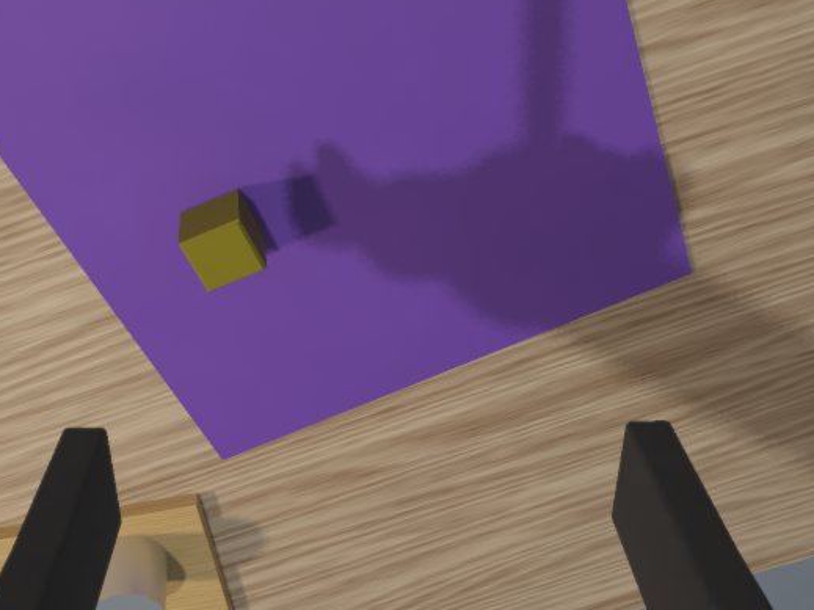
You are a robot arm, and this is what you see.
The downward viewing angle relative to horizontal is 52 degrees.
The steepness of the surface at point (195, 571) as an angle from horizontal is 0 degrees.
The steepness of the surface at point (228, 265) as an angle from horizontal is 0 degrees.
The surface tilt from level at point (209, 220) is 90 degrees.
